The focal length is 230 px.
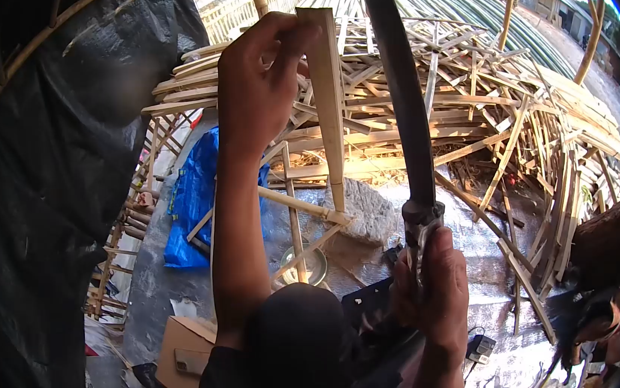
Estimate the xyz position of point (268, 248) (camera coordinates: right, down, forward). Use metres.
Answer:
(-0.126, 0.168, 0.692)

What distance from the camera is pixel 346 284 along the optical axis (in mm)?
601

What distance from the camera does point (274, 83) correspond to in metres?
0.160

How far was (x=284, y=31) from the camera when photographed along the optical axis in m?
0.151

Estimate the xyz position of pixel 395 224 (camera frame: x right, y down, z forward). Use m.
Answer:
(0.252, 0.091, 0.647)

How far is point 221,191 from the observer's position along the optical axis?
0.198 meters

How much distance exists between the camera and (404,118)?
0.155 m

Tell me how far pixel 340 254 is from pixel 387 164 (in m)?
0.355

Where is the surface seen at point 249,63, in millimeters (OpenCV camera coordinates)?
(-46, -99, 151)

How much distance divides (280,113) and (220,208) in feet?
0.338

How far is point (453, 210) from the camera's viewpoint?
2.100 ft

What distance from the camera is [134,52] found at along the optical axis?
0.848m

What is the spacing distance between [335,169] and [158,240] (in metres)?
0.816

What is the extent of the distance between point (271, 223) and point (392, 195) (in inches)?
15.81

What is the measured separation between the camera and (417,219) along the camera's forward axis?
0.150 metres

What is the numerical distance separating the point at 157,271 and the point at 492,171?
4.437ft

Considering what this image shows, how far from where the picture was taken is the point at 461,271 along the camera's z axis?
163 mm
